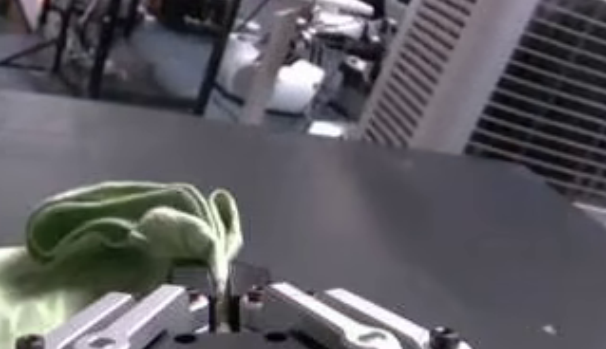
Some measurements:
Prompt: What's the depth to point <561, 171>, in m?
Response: 1.548 m

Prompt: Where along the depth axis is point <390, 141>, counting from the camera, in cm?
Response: 162.5 cm

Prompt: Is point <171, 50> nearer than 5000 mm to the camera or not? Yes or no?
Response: Yes

